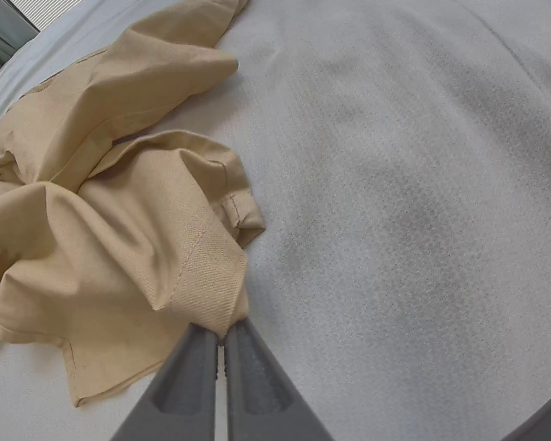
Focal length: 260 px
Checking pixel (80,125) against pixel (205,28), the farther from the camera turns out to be pixel (205,28).
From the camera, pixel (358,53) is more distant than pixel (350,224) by 24 millimetres.
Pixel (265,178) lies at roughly 127 millimetres from the camera.
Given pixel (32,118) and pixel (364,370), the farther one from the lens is pixel (32,118).
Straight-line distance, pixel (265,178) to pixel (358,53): 95 millimetres.
